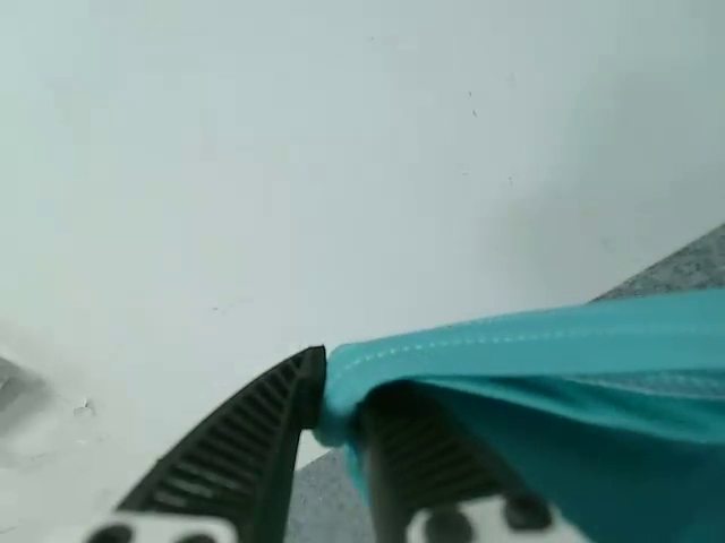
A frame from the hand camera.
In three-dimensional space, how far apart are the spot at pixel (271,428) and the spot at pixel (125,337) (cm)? 34.2cm
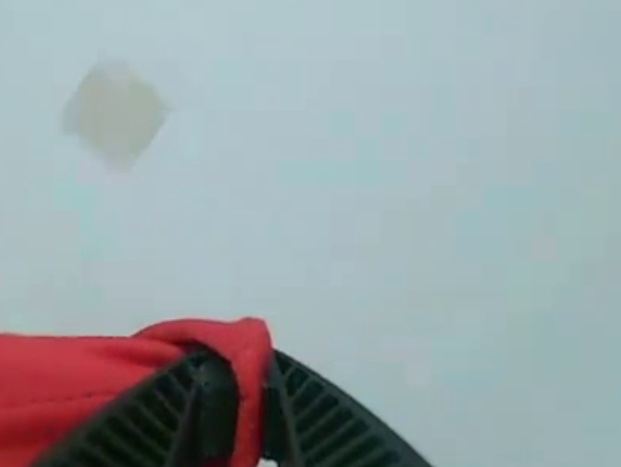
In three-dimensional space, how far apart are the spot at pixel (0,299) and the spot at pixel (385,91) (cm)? 32.1cm
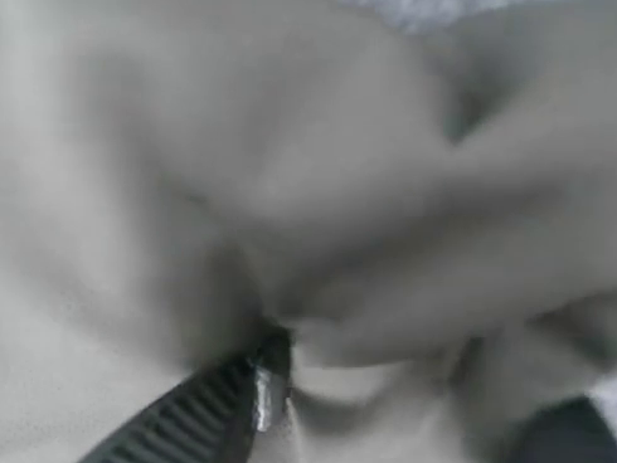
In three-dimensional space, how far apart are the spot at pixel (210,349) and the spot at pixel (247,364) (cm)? 1.1cm
